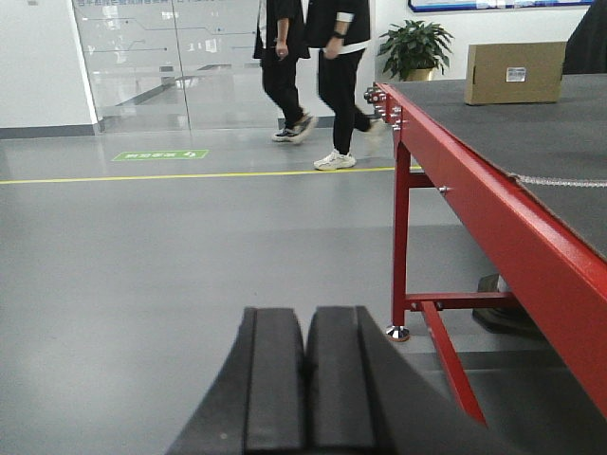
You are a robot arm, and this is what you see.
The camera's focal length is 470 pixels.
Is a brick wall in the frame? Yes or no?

no

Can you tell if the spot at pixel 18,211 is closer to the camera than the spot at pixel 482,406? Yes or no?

no

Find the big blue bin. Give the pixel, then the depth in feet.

not in this picture

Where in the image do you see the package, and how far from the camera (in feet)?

514,72, 4.1 feet

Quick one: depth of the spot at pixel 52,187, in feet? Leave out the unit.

10.4

